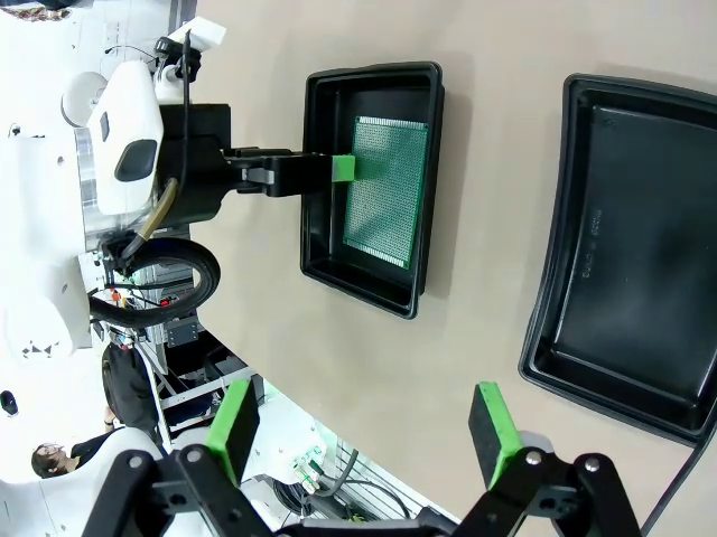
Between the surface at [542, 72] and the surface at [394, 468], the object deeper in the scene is the surface at [394, 468].
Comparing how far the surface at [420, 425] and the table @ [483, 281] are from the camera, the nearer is the table @ [483, 281].
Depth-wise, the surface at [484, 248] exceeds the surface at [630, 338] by 7 cm.
